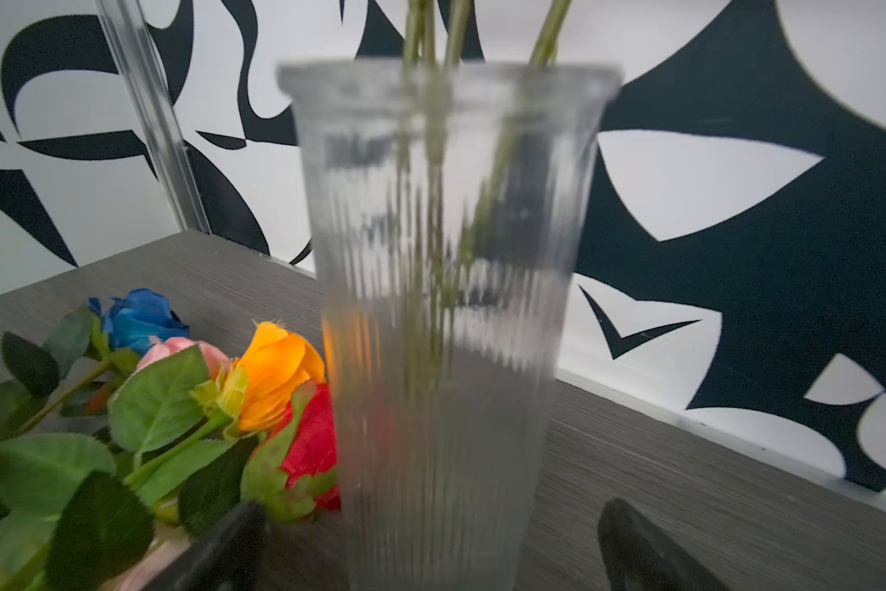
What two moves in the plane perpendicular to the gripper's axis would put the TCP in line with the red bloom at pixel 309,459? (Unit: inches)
left 2.1in, down 1.2in
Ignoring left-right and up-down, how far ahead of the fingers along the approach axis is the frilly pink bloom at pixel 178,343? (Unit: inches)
about 4.8in
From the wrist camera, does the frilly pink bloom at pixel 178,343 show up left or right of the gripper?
left
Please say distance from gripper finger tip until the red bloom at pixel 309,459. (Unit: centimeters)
about 7.7cm
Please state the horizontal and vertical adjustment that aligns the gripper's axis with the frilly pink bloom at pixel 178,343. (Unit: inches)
left 6.2in, down 0.9in
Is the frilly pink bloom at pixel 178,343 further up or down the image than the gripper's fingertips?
up
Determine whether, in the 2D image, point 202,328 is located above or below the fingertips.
above
